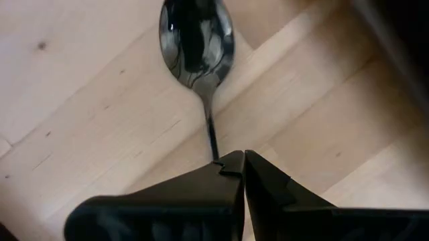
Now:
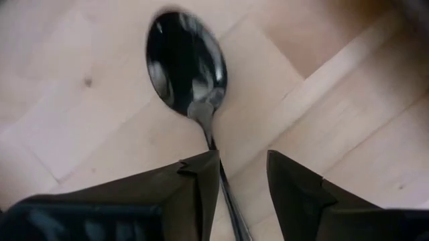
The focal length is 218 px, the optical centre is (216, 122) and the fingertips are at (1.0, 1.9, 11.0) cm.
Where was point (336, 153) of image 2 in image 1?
[282, 120]
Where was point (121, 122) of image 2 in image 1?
[80, 85]
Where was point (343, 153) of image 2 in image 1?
[289, 120]
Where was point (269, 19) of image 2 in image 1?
out of view
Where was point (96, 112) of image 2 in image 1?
[51, 76]
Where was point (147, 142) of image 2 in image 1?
[101, 107]
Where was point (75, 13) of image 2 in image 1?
out of view
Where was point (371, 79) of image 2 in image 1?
[313, 53]
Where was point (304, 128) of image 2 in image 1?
[253, 96]
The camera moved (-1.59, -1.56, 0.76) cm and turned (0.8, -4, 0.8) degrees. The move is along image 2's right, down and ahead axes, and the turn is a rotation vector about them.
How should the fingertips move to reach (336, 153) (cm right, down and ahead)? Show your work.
In image 1: (282, 120)
Lens distortion: small
Corrected for the turn = (282, 120) rotated by (-0.8, 4, -0.8) degrees = (299, 122)
Shift in x = 299 - 336 = -37 px
Pixels from centre = 299 - 216 = 83 px
Depth = (focal length × move right - pixels from centre × move ahead) / shift = (218 × (-1.59) - 83 × 0.76) / (-37) = (-346.62 - 63.08) / (-37) = -409.7 / (-37) = 11.1 cm
Right of the camera = (x - centre x) × depth / focal length = (336 - 216) × 11.1 / 218 = 6.1 cm
Down from the camera = (y - centre y) × depth / focal length = (153 - 122) × 11.1 / 218 = 1.6 cm
Offset = (right, down, depth) - fingertips = (6.1, 1.6, 11.1) - (1.0, 1.9, 11.0) = (5.1, -0.3, 0.1) cm
Would closing now pinch that exact spot? no
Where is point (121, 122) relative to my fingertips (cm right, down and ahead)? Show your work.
In image 1: (80, 85)
Lens distortion: small
Corrected for the turn = (80, 85) rotated by (-0.8, 4, -0.8) degrees = (100, 91)
Shift in y = 91 - 122 = -31 px
Pixels from centre = 91 - 122 = -31 px
Depth = (focal length × move down - pixels from centre × move ahead) / shift = (218 × (-1.56) - (-31) × 0.76) / (-31) = (-340.08 - (-23.56)) / (-31) = -316.52 / (-31) = 10.2 cm
Right of the camera = (x - centre x) × depth / focal length = (121 - 216) × 10.2 / 218 = -4.4 cm
Down from the camera = (y - centre y) × depth / focal length = (122 - 122) × 10.2 / 218 = 0.0 cm
Offset = (right, down, depth) - fingertips = (-4.4, 0.0, 10.2) - (1.0, 1.9, 11.0) = (-5.4, -1.9, -0.8) cm
Would closing now pinch that exact spot? no
